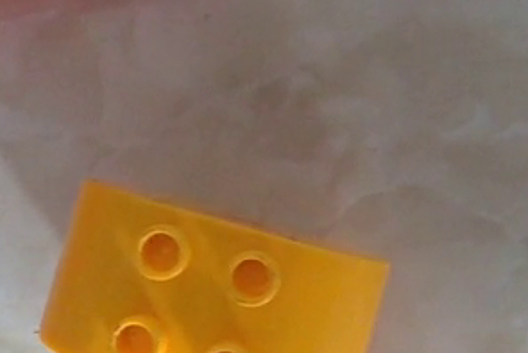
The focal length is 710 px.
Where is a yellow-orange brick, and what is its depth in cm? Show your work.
Location: (213, 300)
Endpoints: (60, 268), (366, 352)
Span in the image = sqrt((366 - 60)^2 + (352 - 268)^2) = 317 px
Real span ≈ 5.9 cm
Depth = focal length * real span / span in the image = 710 * 5.9 / 317 = 13.2 cm
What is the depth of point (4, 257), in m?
0.162
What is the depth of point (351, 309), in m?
0.128
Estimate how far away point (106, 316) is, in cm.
12.3
